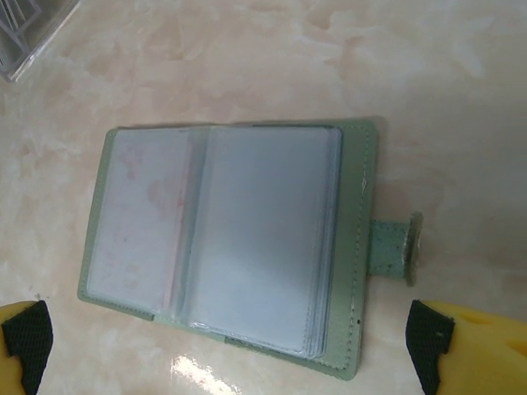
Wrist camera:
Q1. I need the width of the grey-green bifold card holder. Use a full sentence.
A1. The breadth of the grey-green bifold card holder is about 10.4 centimetres.

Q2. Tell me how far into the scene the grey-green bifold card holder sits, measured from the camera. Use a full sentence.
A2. The distance between the lens and the grey-green bifold card holder is 17.5 centimetres.

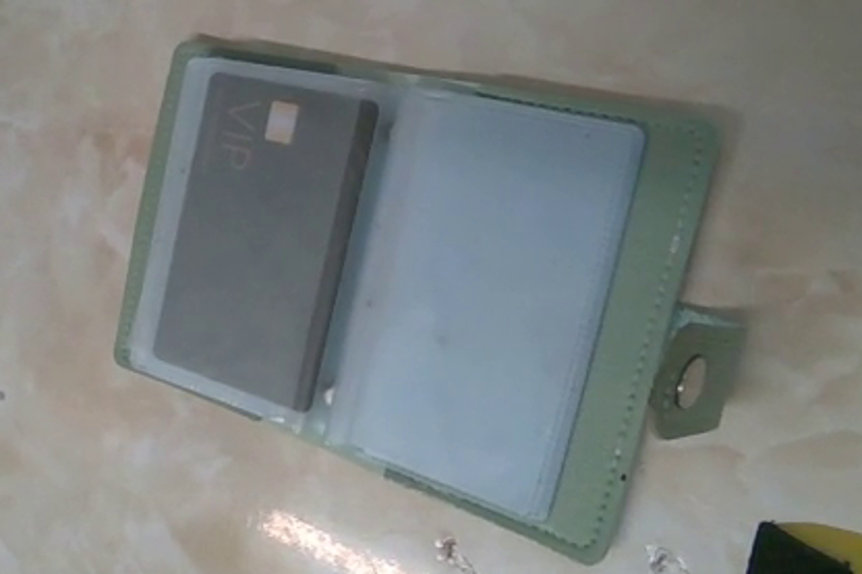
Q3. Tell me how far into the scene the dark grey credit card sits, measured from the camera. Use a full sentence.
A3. The distance between the lens and the dark grey credit card is 22.8 centimetres.

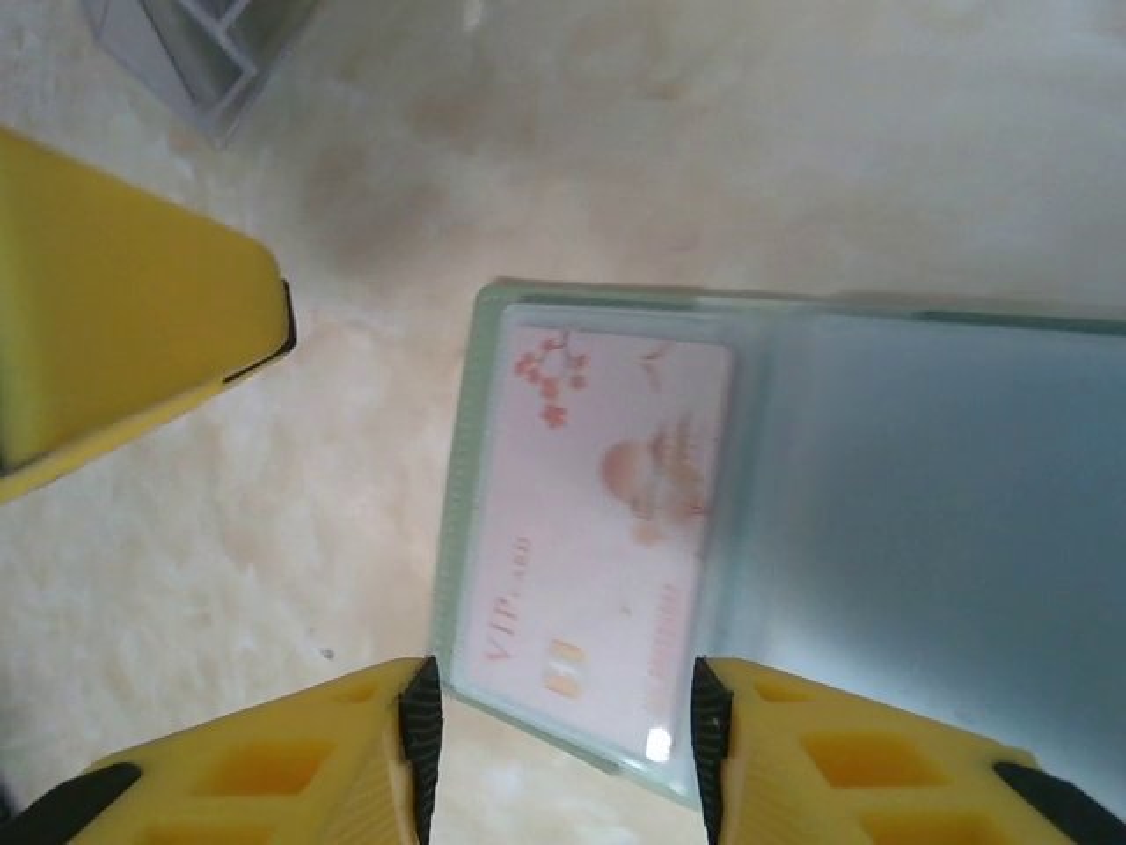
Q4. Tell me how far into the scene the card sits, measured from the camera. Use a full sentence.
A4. The distance between the lens and the card is 15.7 centimetres.

